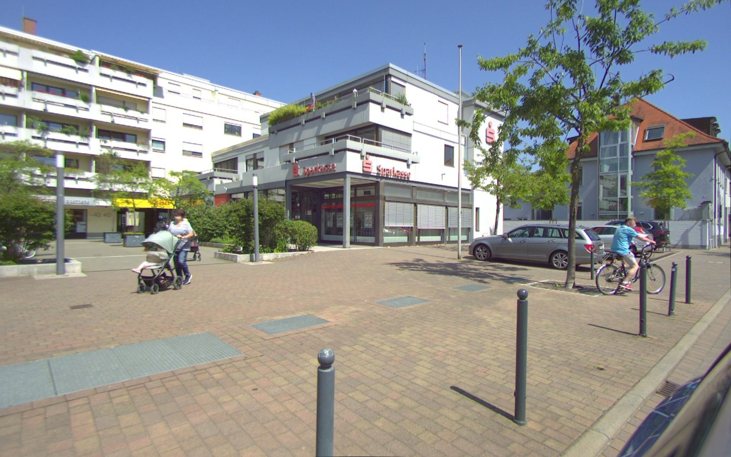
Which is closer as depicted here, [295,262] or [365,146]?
[295,262]

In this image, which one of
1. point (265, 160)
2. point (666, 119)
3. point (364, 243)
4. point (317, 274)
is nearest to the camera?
point (317, 274)

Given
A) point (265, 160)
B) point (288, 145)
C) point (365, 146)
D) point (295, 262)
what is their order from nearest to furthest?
point (295, 262) → point (365, 146) → point (288, 145) → point (265, 160)

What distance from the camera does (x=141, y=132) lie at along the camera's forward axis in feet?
112

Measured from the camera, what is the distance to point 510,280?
384 inches

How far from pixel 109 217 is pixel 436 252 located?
29612 millimetres

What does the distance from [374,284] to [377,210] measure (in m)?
10.8

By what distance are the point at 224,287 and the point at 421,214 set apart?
1507 centimetres

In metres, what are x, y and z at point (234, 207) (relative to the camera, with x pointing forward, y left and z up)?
(14.00, 4.66, 0.60)

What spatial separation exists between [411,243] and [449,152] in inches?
331

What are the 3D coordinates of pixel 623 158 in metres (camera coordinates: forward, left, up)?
(32.50, -22.63, 5.43)

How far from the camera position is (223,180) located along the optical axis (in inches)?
1134

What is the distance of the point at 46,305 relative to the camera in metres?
5.84

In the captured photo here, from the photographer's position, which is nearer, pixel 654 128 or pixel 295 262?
pixel 295 262

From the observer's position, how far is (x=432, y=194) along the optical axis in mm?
22356

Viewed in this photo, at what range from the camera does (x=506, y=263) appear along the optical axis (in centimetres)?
1344

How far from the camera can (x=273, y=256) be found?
564 inches

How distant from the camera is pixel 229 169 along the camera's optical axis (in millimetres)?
29108

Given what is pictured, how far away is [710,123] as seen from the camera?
1176 inches

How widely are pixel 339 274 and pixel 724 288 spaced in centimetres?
925

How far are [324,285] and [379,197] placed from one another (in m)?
11.4

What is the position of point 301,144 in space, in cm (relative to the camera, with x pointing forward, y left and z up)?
(2369, 372, 479)

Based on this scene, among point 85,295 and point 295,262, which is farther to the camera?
point 295,262
